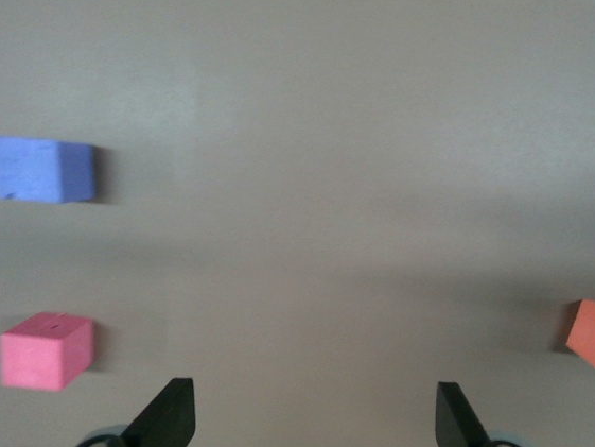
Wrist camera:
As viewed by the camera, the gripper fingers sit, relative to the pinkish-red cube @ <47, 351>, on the right.
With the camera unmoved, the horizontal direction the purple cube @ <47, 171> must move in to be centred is right.
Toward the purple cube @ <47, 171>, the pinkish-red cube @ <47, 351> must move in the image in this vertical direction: up.
